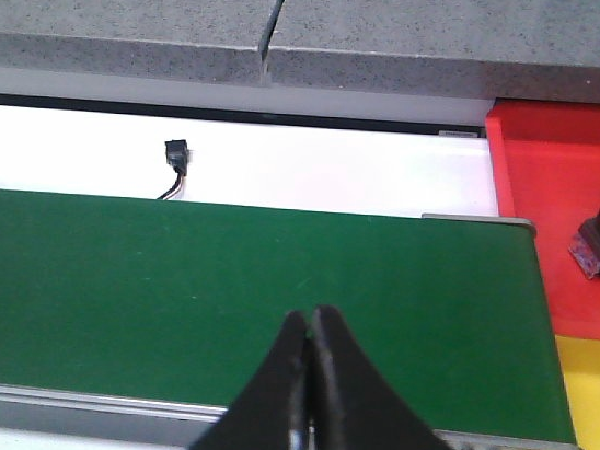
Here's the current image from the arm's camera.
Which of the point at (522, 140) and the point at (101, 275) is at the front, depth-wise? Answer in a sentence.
Checking the point at (522, 140) against the point at (101, 275), the one with less depth is the point at (101, 275).
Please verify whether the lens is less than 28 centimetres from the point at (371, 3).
no
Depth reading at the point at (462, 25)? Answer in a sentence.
From the viewpoint of this photo, the point at (462, 25) is 50.2 centimetres away.
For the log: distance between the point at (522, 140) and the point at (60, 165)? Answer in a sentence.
The point at (522, 140) and the point at (60, 165) sit about 45.6 centimetres from each other.
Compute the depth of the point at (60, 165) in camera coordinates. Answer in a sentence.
From the lens, the point at (60, 165) is about 53.3 centimetres away.
